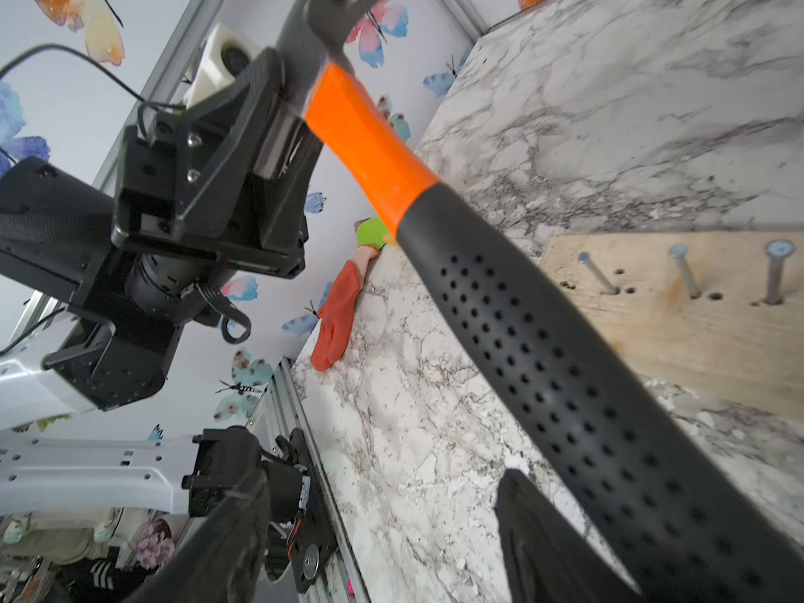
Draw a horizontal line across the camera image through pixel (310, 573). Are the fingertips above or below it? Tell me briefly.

The fingertips appear above pixel (310, 573) in the camera image.

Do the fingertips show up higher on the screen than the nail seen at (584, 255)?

No.

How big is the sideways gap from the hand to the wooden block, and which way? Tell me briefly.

Something like 0.189 m to the right.

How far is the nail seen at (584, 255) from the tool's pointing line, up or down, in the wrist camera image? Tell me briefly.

Move 0.015 m up.

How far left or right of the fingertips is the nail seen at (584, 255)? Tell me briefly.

0.125 m to the right to line up with the nail seen at (584, 255).

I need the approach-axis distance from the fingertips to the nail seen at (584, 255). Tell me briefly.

About 0.133 m.

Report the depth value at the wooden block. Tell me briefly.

The depth is 0.165 m.

